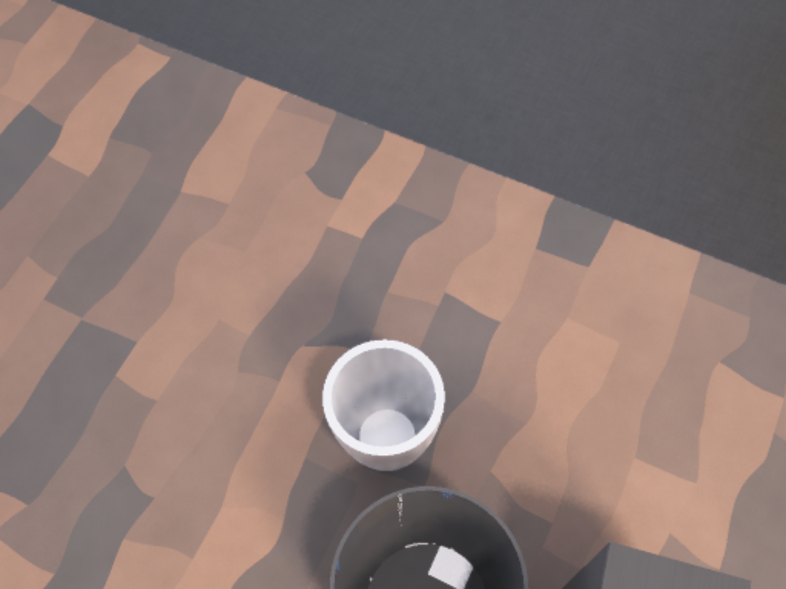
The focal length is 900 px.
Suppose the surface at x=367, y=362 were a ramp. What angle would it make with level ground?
86°
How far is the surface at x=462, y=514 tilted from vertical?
3°
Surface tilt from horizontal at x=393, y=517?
85°
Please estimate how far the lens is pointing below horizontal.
64°
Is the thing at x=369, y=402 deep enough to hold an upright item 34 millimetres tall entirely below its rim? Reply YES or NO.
YES
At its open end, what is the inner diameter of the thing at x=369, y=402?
44 millimetres
